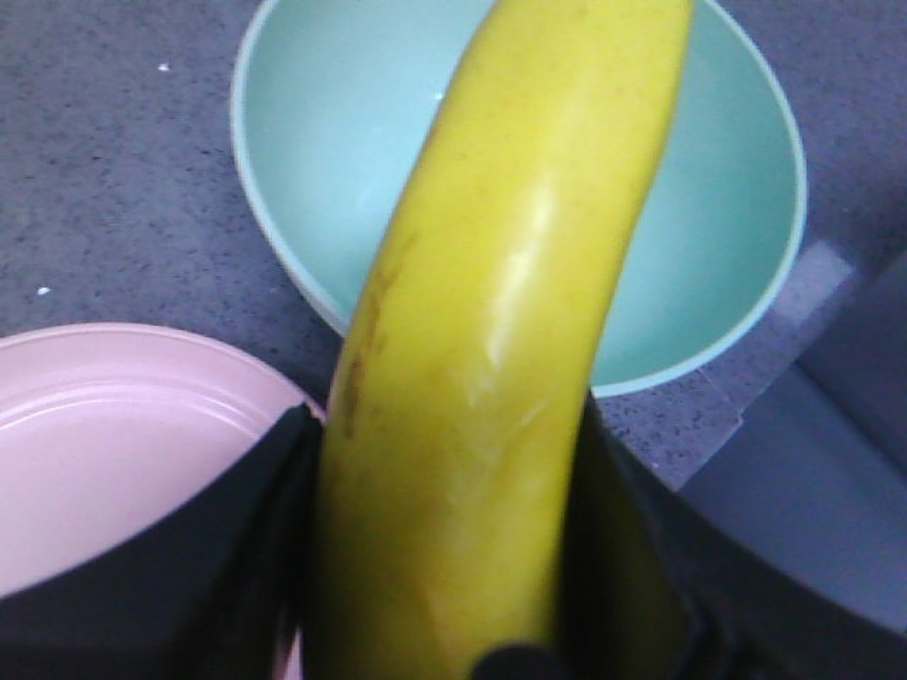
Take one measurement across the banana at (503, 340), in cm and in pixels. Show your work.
Physical size ≈ 3.6 cm
Edges: (358, 307), (593, 361)
Apparent size = sqrt((593 - 358)^2 + (361 - 307)^2) = 241 px
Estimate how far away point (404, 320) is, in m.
0.095
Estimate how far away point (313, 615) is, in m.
0.101
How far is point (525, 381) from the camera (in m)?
0.094
